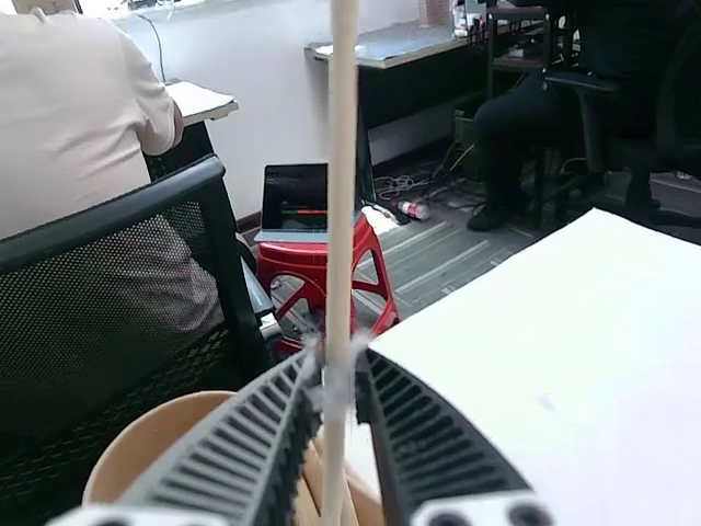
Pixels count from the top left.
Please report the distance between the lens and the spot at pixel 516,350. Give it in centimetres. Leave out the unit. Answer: 38.5
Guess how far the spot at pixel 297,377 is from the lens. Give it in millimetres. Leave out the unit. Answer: 111
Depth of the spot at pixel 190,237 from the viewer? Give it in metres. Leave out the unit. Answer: 0.512
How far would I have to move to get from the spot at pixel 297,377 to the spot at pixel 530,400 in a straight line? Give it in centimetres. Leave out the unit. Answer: 28.9
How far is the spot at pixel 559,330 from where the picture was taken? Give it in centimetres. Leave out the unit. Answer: 39.3
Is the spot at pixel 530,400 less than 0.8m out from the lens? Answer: Yes
